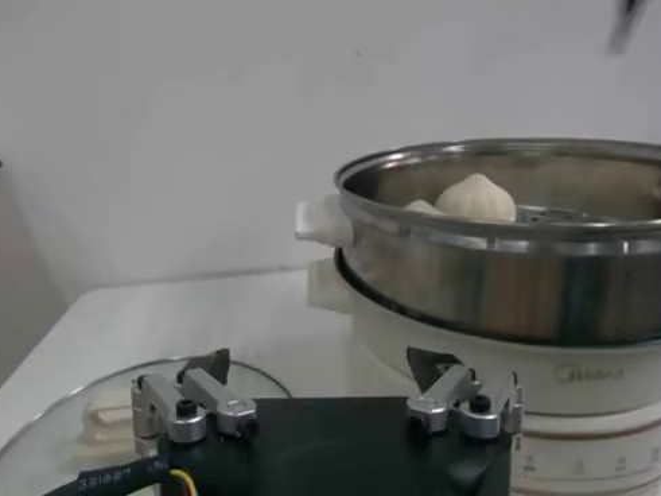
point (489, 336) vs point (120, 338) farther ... Point (120, 338)
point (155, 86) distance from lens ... 62.6 cm
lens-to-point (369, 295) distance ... 32.6 cm
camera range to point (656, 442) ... 30.0 cm
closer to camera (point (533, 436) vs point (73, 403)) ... Point (533, 436)
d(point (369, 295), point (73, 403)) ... 35.3 cm
